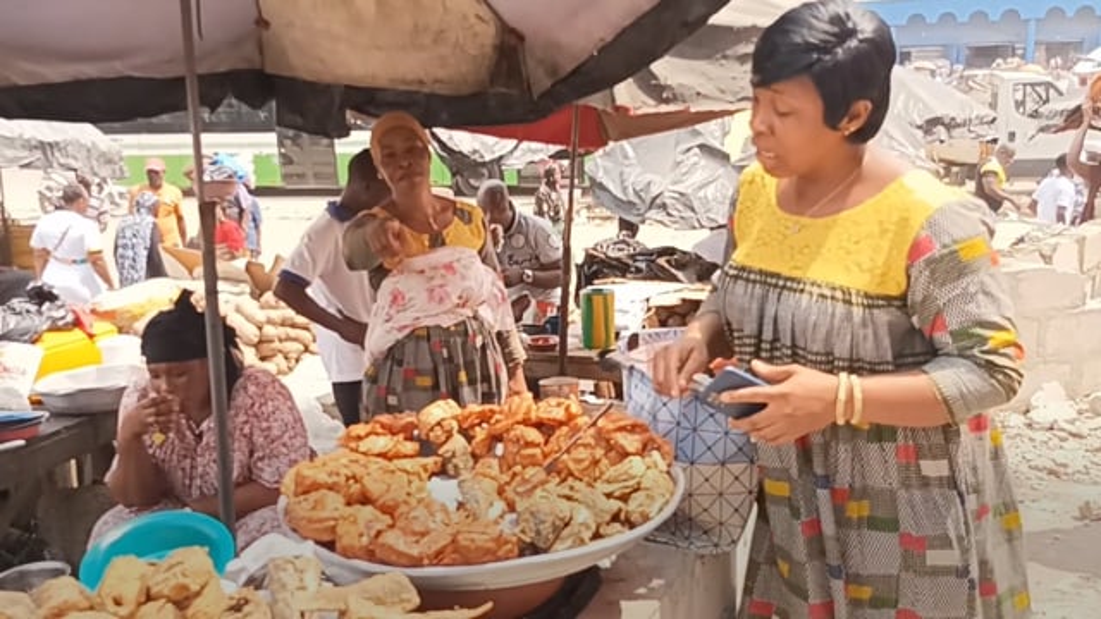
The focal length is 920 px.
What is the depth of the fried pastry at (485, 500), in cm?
139.5
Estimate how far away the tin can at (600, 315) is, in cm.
453.5
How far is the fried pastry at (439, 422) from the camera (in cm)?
172.5
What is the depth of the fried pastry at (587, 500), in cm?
138.5
